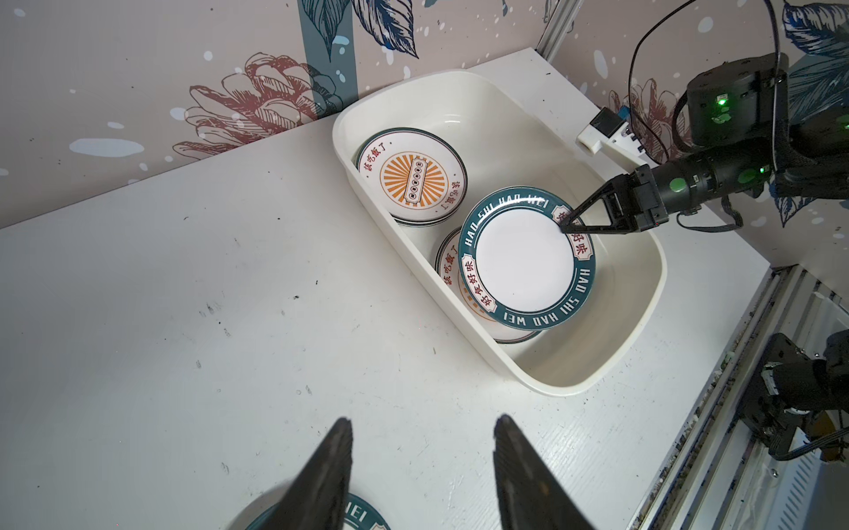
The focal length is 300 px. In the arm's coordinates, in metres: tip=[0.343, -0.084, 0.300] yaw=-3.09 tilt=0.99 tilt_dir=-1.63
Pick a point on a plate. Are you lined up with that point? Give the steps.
Plate: pixel (529, 267)
Going straight down, the gripper lands at: (376, 437)
Offset right in the picture ≈ 0.190 m
Offset up in the picture ≈ 0.186 m
Picture right, in the arm's axes = (cos(yaw), sin(yaw)) = (cos(-3.09), sin(-3.09)) = (-0.999, -0.052)
Picture up, in the arm's axes = (-sin(yaw), cos(yaw)) = (0.052, -0.999)
Move = offset right × picture right + offset up × picture up = 0.190 × (-0.999, -0.052) + 0.186 × (0.052, -0.999) = (-0.180, -0.196) m
New position = tip + move = (0.343, -0.084) + (-0.180, -0.196) = (0.163, -0.280) m
Length of the move = √((-0.180)² + (-0.196)²) = 0.266 m
Lined up (within 0.02 m)? 0.266 ≥ 0.02, so no
